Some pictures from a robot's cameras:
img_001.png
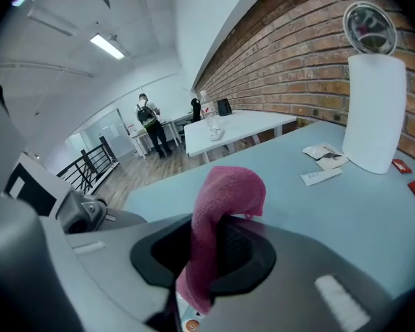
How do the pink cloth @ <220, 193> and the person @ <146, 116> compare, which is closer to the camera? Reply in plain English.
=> The pink cloth is closer to the camera.
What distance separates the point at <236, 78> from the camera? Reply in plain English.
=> 81 cm or so.
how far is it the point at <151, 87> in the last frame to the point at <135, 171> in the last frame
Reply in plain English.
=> Estimated: 253 cm.
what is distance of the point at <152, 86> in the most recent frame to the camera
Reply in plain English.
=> It's roughly 261 cm from the lens.
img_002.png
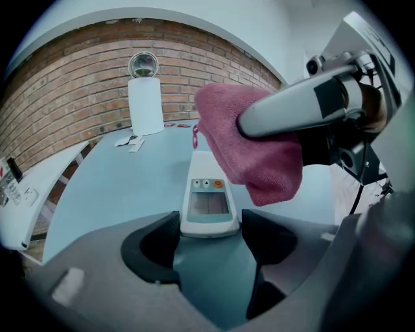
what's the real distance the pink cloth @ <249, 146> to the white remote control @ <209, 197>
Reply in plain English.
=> That's roughly 6 cm.
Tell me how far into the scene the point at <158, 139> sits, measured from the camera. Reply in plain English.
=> It's about 31 cm away.
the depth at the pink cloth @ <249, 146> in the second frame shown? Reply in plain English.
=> That's 9 cm.
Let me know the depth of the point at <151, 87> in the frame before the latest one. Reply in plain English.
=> About 262 cm from the camera.
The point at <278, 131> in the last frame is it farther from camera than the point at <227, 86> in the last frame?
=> No.
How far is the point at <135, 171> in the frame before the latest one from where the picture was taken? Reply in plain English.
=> It's roughly 228 cm from the lens.
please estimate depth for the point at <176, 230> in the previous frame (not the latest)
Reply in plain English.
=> It's 7 cm away.
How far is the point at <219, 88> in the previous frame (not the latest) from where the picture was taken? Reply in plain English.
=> I'd say 125 cm.
